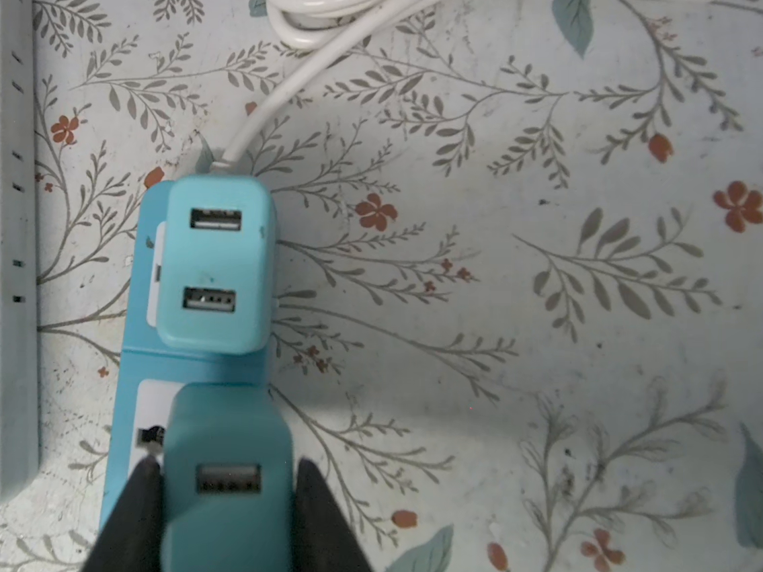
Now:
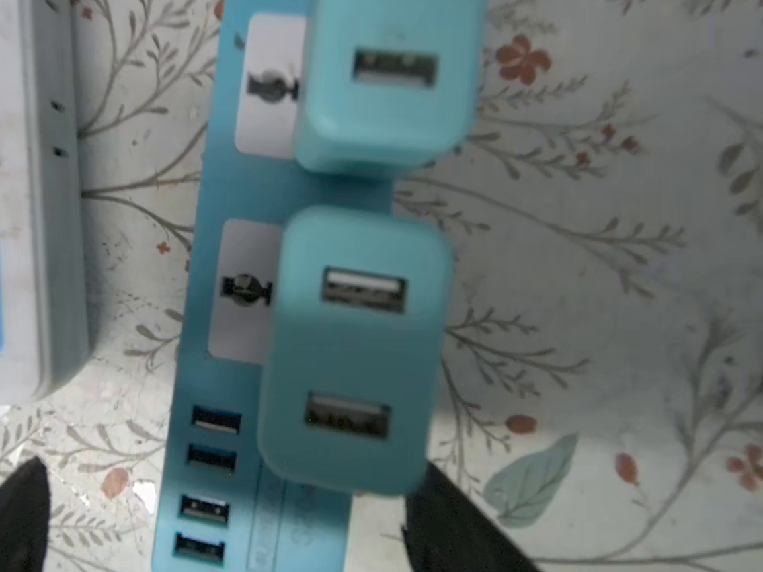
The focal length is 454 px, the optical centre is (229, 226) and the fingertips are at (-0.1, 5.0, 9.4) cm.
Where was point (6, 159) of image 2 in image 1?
out of view
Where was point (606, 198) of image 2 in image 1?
[451, 318]
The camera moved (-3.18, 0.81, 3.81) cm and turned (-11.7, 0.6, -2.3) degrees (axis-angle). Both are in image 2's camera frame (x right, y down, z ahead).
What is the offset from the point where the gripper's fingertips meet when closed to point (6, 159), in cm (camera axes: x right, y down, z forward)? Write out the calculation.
In image 1: out of view, so can't triangulate
Depth by eye ≈ 12.4 cm
Right of the camera = (x − centre x) × depth ÷ focal length = (6 − 229) × 12.4 ÷ 454 = -6.1 cm
Down from the camera = (y − centre y) × depth ÷ focal length = (159 − 226) × 12.4 ÷ 454 = -1.8 cm
Offset = (right, down, depth) − fingertips = (-6.1, -1.8, 12.4) − (-0.1, 5.0, 9.4) = (-6.0, -6.8, 3.0) cm
Between the fingers? no
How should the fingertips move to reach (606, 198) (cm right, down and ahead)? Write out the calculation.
In image 1: (451, 318)
Lens distortion: small
With the camera's turn undone = (451, 318) rotated by (11.7, -0.6, 2.3) degrees = (438, 232)
Shift in x = 438 − 606 = -168 px
Pixels from centre = 438 − 229 = 209 px
Depth = (focal length × move right − pixels from centre × move ahead) ÷ shift = (454 × (-3.18) − 209 × 3.81) ÷ (-168) = (-1443.72 − 796.29) ÷ (-168) = -2240.01 ÷ (-168) = 13.3 cm
Right of the camera = (x − centre x) × depth ÷ focal length = (606 − 229) × 13.3 ÷ 454 = 11.0 cm
Down from the camera = (y − centre y) × depth ÷ focal length = (198 − 226) × 13.3 ÷ 454 = -0.8 cm
Offset = (right, down, depth) − fingertips = (11.0, -0.8, 13.3) − (-0.1, 5.0, 9.4) = (11.1, -5.8, 3.9) cm
Between the fingers? no
